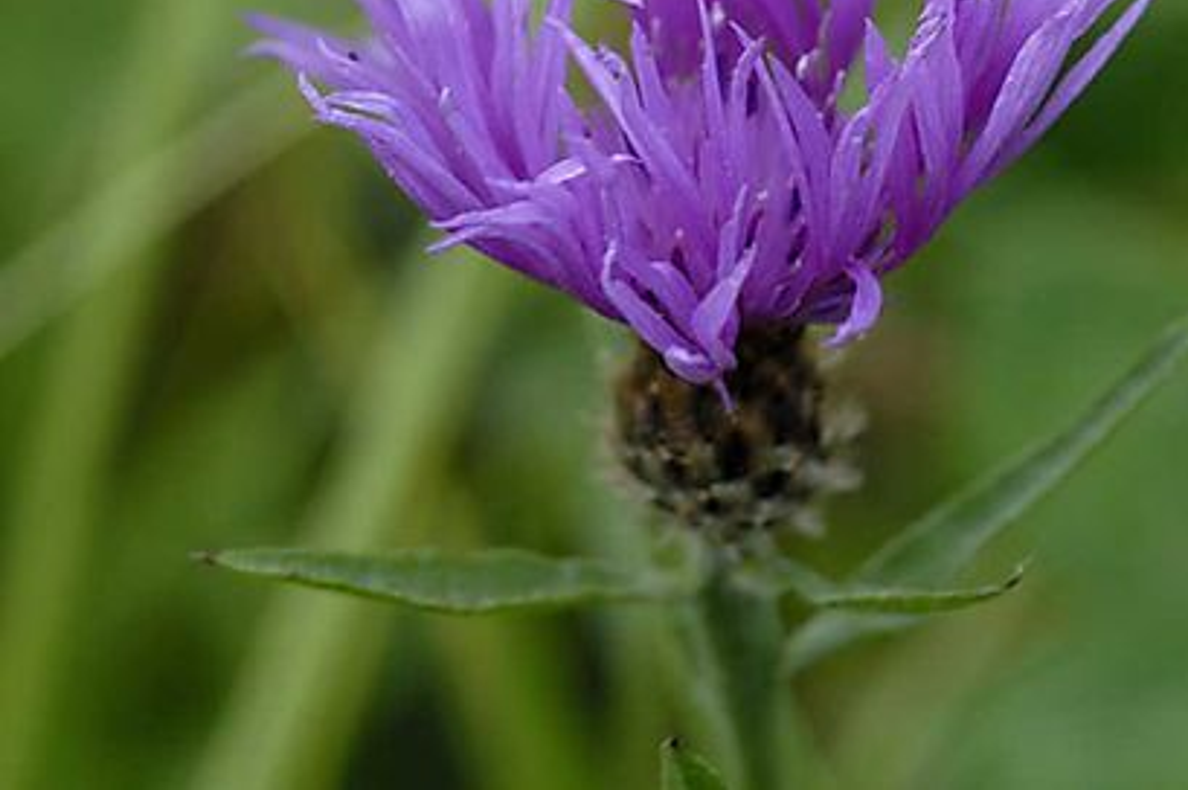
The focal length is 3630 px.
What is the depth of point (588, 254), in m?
0.162
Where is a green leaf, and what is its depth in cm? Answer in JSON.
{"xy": [448, 579], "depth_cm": 16.7}
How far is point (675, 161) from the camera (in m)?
0.160
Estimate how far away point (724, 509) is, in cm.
17.4
